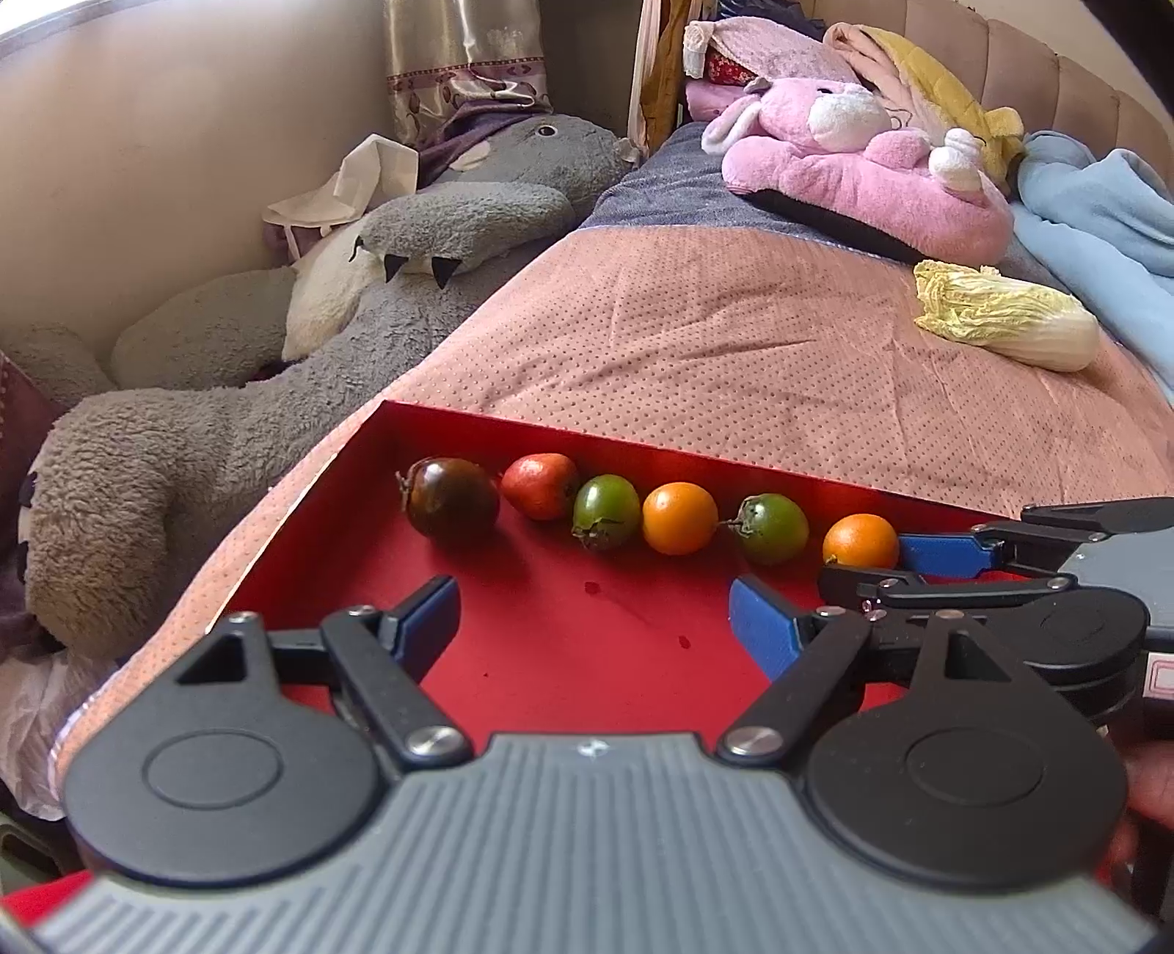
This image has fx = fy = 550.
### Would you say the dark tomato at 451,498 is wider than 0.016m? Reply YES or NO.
YES

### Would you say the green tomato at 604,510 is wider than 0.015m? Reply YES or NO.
YES

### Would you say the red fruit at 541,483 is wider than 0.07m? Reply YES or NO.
NO

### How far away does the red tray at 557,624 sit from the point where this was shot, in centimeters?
The red tray at 557,624 sits about 20.3cm away.

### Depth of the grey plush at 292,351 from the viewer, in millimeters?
That's 769mm.

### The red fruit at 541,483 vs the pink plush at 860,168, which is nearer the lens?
The nearer one is the red fruit.

